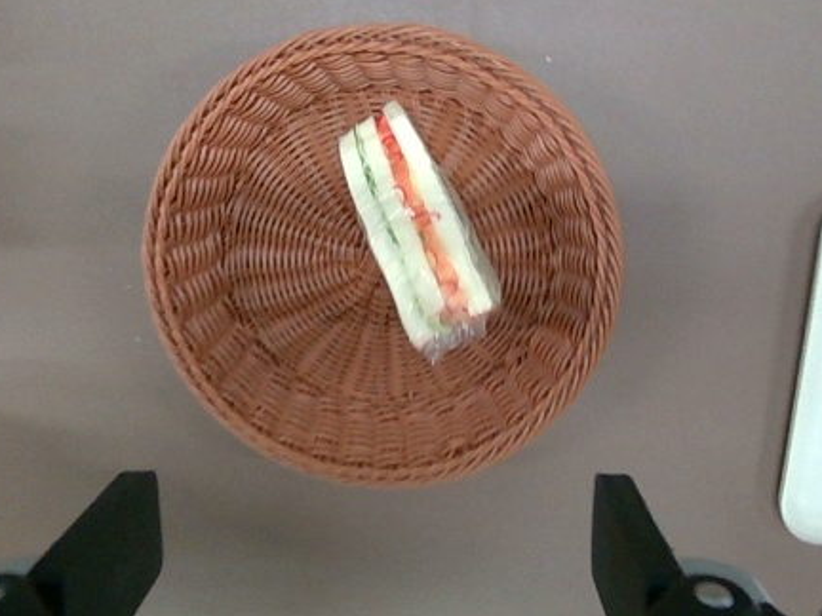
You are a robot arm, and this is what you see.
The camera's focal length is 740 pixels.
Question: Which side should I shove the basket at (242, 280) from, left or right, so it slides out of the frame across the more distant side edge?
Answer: left

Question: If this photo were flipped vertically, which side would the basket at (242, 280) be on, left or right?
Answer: left

